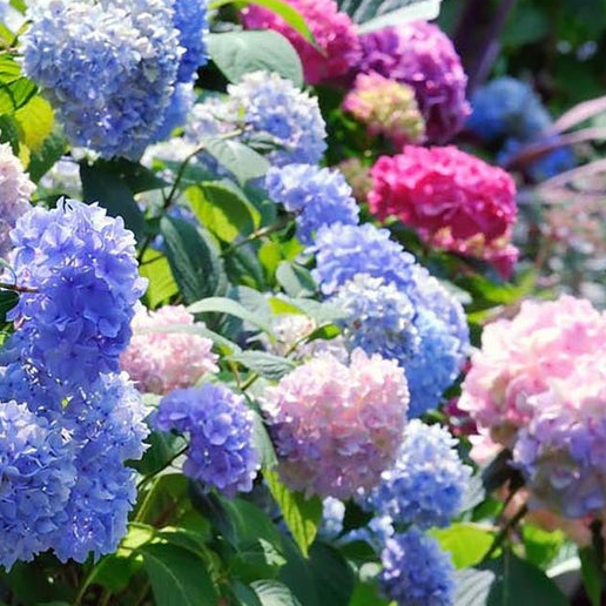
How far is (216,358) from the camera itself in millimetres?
4316

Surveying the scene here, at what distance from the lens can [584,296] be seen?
9445mm

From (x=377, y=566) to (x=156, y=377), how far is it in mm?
857

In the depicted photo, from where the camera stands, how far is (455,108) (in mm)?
6312

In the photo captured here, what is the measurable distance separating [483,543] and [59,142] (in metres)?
1.00

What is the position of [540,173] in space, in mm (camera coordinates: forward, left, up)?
(10007, -507, 276)

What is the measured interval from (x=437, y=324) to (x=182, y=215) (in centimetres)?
28

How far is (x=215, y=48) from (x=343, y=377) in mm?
967

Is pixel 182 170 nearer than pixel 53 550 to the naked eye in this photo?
No

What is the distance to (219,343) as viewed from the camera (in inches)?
173

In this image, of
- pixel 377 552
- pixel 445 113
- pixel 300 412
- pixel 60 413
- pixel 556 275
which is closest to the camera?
pixel 60 413

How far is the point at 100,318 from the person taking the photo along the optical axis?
3.38 m

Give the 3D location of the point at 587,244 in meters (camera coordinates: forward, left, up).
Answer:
(9.48, -0.58, 0.12)

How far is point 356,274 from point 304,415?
435 mm

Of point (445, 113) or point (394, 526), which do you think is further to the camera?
point (445, 113)

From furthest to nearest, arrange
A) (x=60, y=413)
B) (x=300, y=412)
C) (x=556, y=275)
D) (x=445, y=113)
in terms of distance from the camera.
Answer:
(x=556, y=275)
(x=445, y=113)
(x=300, y=412)
(x=60, y=413)

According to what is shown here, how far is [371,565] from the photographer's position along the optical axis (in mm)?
5076

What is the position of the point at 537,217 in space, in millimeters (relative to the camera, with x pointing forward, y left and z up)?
(9439, -471, 171)

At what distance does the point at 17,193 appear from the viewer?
396 centimetres

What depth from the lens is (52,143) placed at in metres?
4.52

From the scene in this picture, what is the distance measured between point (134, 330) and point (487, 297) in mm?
1812

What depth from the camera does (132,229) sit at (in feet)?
15.0

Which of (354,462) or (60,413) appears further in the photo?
(354,462)
